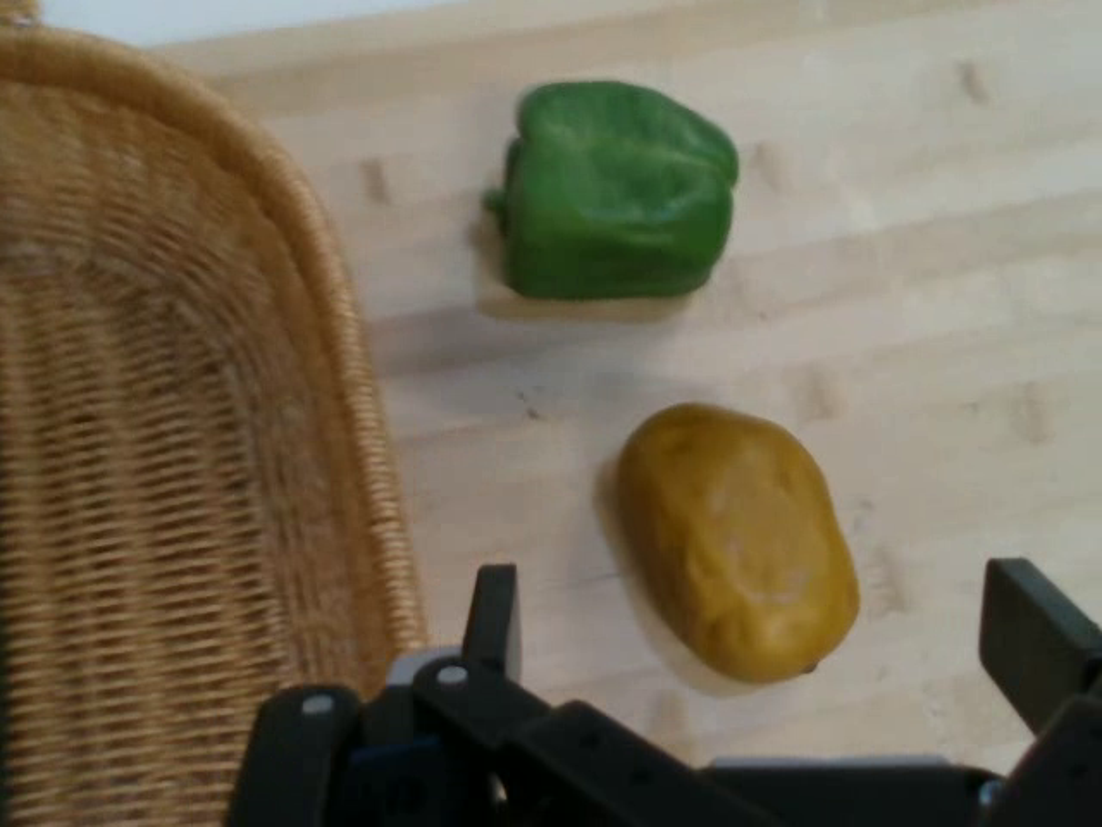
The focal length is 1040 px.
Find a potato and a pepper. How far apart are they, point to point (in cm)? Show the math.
Potato: at (736, 540), depth ≈ 32.1 cm
Pepper: at (615, 192), depth ≈ 34.6 cm
Difference across the image ≈ 11.8 cm
Depth difference = 34.6 - 32.1 = 2.5 cm
Straight-line distance = √(difference across the image² + depth difference²) = √(11.8² + 2.5²) = 12.1 cm
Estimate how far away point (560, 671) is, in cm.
35.4
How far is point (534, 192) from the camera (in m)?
0.344
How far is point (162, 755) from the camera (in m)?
0.332
